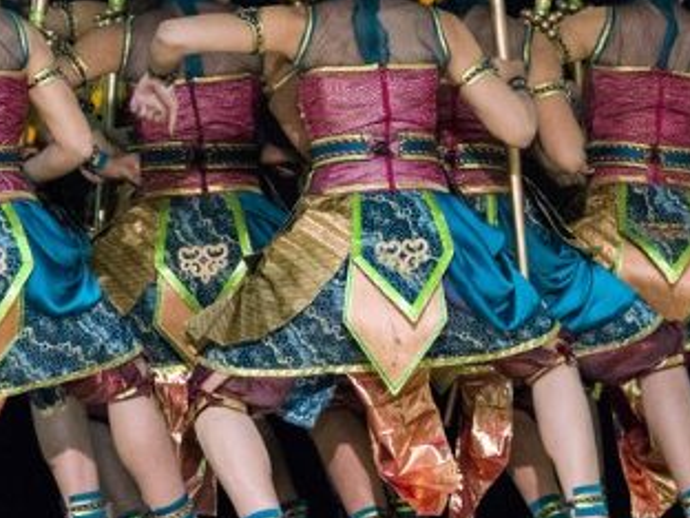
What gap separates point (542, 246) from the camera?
10.6 metres

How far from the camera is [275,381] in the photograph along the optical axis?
9.70 metres

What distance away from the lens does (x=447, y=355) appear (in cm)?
977

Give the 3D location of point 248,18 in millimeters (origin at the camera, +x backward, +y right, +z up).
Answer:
(-9883, -169, 421)

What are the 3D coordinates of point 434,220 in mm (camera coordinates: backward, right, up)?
(-9798, 155, 67)

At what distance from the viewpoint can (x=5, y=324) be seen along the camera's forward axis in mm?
9589

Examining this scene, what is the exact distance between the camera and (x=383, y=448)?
33.0ft

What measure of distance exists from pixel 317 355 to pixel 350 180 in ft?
1.21

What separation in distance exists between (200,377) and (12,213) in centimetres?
43

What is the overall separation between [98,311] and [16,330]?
252mm

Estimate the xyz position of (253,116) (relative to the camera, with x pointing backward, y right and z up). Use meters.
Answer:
(-10.85, -0.18, 0.27)

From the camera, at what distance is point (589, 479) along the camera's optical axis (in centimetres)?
995

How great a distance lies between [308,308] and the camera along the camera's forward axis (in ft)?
31.7

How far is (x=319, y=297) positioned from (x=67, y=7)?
1944 millimetres

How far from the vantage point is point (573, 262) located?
34.2ft

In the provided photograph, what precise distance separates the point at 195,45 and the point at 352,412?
1146 mm

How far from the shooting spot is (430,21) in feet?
32.7

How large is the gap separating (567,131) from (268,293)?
3.57 ft
